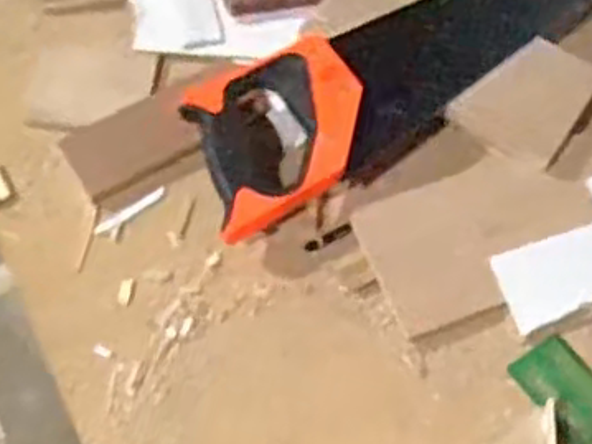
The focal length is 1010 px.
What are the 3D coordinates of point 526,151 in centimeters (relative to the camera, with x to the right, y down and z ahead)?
(17.5, -5.4, 75.2)

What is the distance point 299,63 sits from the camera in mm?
747

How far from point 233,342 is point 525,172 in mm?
252

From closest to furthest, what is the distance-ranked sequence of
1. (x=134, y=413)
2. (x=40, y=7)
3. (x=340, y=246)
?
(x=134, y=413) → (x=340, y=246) → (x=40, y=7)

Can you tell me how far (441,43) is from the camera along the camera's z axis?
0.783 m

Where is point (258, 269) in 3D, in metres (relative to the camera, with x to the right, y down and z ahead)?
(-0.026, 0.033, 0.711)

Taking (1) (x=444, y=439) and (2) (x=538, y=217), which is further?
(2) (x=538, y=217)

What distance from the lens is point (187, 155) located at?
0.746 m

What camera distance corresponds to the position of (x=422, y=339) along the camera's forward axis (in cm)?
69.2

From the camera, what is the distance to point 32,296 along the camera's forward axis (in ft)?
2.270

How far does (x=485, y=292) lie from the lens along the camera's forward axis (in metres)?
0.704

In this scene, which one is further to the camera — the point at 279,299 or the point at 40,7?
the point at 40,7

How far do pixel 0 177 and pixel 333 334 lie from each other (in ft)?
0.874

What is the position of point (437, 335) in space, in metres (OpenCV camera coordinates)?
(0.098, 0.078, 0.693)

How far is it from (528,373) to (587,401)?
0.142 feet

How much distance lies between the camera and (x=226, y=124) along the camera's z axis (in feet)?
2.403

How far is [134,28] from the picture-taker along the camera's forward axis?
2.615 ft

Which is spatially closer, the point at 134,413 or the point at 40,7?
the point at 134,413

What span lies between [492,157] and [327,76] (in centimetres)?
13.9

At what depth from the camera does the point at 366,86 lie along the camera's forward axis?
0.757 m

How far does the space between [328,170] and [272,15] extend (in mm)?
170

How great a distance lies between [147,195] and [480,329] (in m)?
0.256

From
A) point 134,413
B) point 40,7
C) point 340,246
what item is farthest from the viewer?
point 40,7
